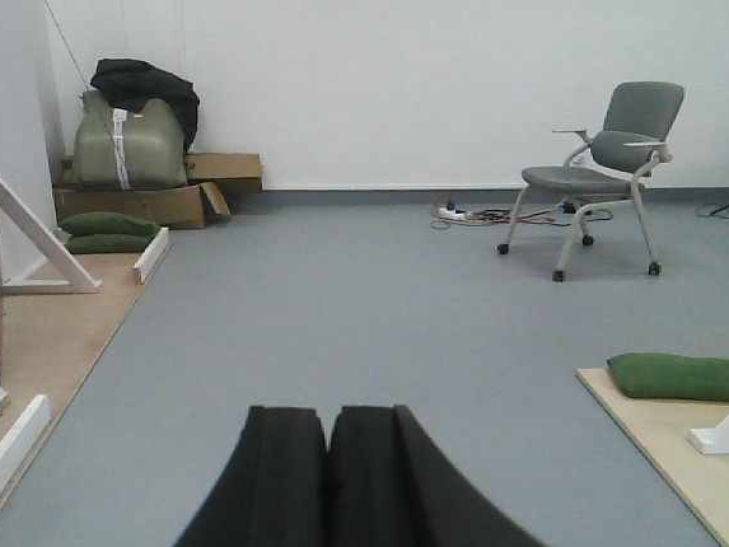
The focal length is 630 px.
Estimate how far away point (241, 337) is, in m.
2.283
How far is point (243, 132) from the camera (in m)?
3.987
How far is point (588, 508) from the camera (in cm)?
144.6
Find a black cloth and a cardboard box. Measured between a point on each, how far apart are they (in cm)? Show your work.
Black cloth: at (129, 83), depth ≈ 356.9 cm
Cardboard box: at (236, 172), depth ≈ 376.5 cm
Offset across the image ≈ 73.2 cm
Depth offset = 376.5 - 356.9 = 19.6 cm
Distance = sqrt(offset across the image^2 + depth offset^2) = sqrt(73.2^2 + 19.6^2) = 75.8 cm
